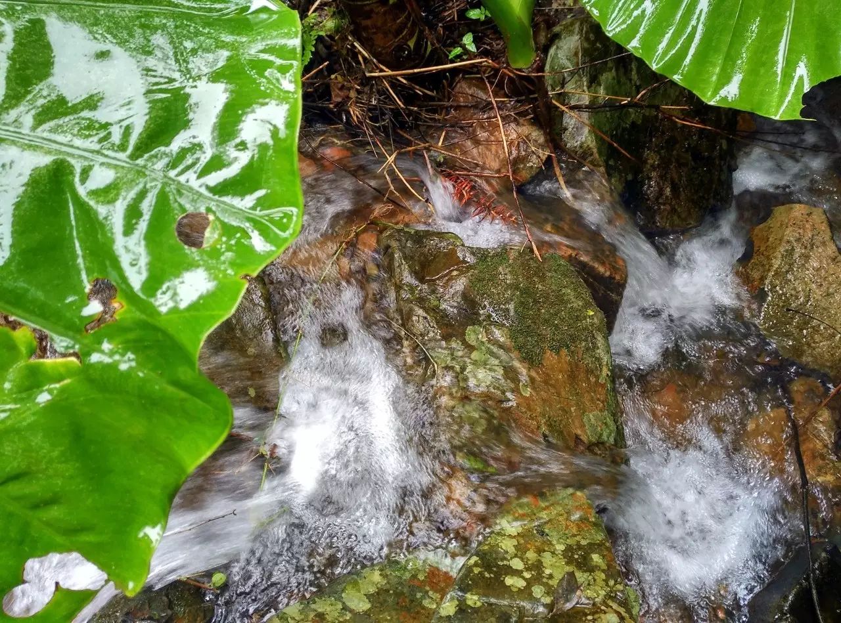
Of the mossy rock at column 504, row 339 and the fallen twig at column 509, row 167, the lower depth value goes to the mossy rock.
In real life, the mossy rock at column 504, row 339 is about 0.37 m long.
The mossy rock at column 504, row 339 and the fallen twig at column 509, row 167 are 0.27 m apart.
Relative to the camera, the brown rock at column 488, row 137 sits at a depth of 1.03 m.
